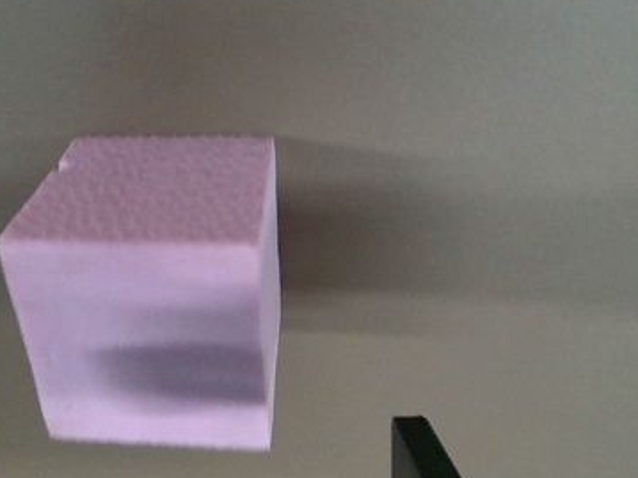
> Do you need to move left to be aligned with the pink block?
Yes.
> Up-down offset from the TCP line to the pink block, per the wrist camera, in metres?
0.042 m up.
